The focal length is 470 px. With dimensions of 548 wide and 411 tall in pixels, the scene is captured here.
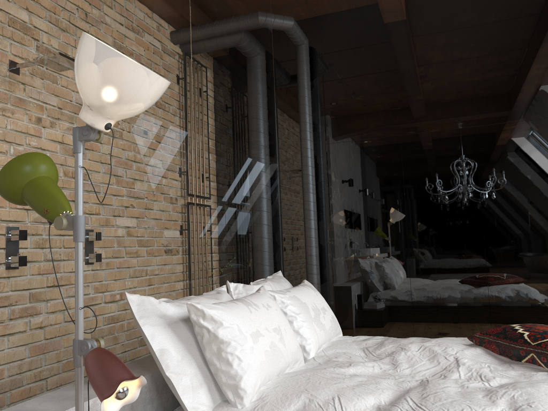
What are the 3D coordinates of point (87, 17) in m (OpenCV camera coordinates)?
(-0.77, -0.77, 1.96)

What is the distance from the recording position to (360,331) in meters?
4.57

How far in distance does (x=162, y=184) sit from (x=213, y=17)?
1309 mm

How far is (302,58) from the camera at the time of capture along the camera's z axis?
4.72 meters

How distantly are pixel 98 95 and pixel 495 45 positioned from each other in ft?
13.5

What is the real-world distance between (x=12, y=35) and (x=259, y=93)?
2306 millimetres

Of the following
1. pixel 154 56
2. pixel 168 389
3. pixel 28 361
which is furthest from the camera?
pixel 154 56

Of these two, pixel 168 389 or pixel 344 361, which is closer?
pixel 168 389

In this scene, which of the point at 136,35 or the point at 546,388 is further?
the point at 136,35

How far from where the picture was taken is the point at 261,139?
373 cm

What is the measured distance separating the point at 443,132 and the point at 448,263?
121cm

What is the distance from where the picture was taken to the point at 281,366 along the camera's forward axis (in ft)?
6.48

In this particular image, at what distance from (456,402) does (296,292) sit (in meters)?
1.17

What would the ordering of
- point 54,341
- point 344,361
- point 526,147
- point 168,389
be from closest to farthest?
1. point 54,341
2. point 168,389
3. point 344,361
4. point 526,147

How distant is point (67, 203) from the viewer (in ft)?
4.55

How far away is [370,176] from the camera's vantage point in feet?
15.2

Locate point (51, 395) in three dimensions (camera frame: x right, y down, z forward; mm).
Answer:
(-752, 644, 1605)

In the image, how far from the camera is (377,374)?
7.01ft

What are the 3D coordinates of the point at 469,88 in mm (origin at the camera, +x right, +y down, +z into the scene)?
(1804, -1086, 4388)

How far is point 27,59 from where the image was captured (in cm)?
165

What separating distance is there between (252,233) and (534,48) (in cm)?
304

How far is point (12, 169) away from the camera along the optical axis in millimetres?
1369

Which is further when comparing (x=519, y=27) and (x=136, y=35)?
(x=519, y=27)
